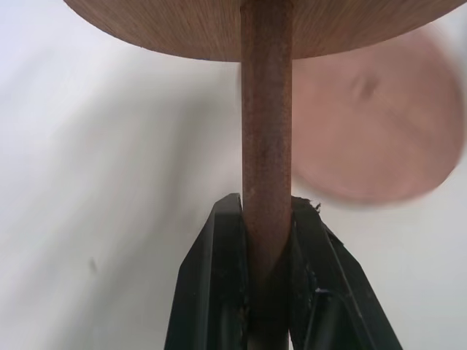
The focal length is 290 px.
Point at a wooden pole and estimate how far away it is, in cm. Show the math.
Position in the image: (266, 18)
Edge pixels: (243, 175), (290, 175)
Apparent span = 290 - 243 = 47 px
Physical span ≈ 1.2 cm
Distance from the camera = focal length * physical span / apparent span = 290 * 1.2 / 47 = 7.4 cm
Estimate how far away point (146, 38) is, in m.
0.10
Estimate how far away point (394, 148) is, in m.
0.17
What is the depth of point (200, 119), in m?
0.17
